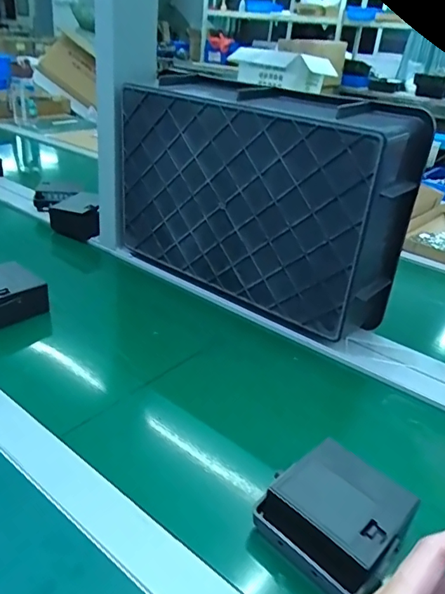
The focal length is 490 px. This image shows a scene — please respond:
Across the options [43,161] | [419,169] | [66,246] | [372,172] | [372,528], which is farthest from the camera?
[43,161]

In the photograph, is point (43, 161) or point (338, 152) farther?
point (43, 161)

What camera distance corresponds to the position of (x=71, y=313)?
88.7 cm

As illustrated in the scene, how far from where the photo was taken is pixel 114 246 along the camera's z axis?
808 millimetres

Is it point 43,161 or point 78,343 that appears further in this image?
point 43,161

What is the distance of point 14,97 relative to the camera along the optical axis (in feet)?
5.593

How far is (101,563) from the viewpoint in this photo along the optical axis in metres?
0.327

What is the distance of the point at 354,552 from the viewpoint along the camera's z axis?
32.2 centimetres

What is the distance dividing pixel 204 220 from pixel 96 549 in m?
0.429

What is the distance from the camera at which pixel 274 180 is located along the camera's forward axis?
1.840ft

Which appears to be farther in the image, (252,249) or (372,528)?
(252,249)

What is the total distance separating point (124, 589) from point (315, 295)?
1.195ft

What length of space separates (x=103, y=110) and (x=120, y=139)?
0.181 feet

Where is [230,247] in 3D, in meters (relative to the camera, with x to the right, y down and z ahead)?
(0.010, -0.065, 0.637)

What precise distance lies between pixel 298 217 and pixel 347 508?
32.0cm

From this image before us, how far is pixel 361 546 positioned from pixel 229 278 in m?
0.393

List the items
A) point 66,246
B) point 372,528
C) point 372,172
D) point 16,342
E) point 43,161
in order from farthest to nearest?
1. point 43,161
2. point 66,246
3. point 16,342
4. point 372,172
5. point 372,528

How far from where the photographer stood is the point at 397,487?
382mm

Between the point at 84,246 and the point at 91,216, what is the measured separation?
0.188ft

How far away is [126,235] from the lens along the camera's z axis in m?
0.771

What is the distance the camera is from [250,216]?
1.975 feet

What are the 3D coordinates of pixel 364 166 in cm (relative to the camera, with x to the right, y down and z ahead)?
(14.2, -13.1, 48.7)

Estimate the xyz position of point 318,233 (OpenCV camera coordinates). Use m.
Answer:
(0.108, -0.072, 0.550)
